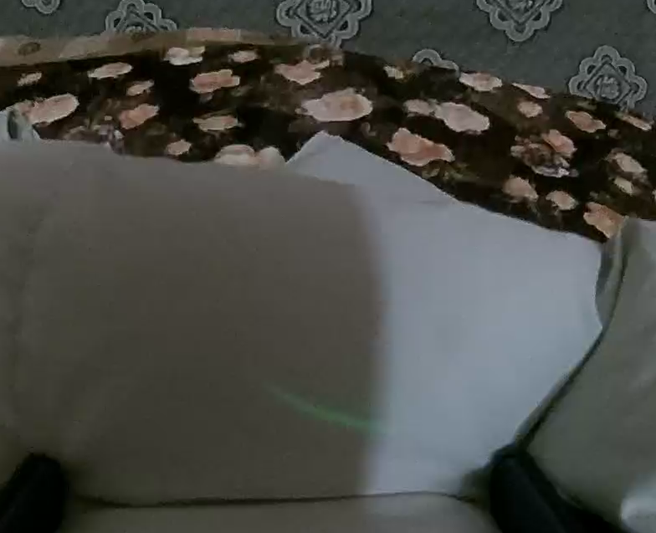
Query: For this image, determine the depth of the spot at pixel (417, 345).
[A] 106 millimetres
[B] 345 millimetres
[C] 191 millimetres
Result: A
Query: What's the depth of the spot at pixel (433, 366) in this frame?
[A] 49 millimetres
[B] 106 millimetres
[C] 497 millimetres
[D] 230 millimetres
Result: B
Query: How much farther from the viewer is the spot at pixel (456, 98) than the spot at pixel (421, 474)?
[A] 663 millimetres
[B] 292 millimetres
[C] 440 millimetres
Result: B
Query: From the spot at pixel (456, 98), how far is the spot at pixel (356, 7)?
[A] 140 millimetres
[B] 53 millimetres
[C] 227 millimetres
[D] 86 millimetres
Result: A
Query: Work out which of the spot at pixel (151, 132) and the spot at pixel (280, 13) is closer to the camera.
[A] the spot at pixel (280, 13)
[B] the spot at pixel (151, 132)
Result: B
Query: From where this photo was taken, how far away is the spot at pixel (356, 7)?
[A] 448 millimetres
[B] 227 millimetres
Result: A
